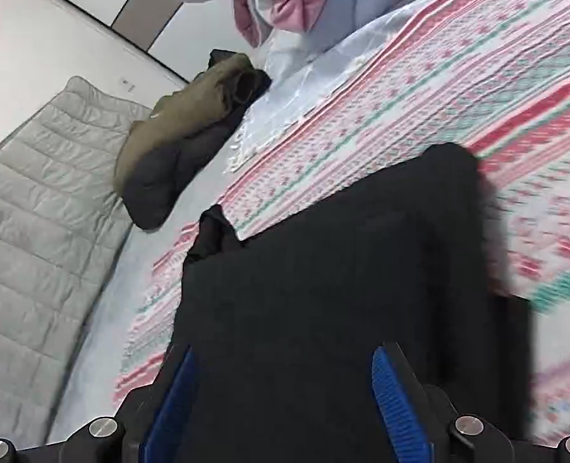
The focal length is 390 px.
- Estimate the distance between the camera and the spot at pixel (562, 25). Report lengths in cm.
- 25cm
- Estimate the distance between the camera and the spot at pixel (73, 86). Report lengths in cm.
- 142cm
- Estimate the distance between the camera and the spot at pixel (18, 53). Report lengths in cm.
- 140cm
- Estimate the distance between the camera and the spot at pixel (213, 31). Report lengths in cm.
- 203cm
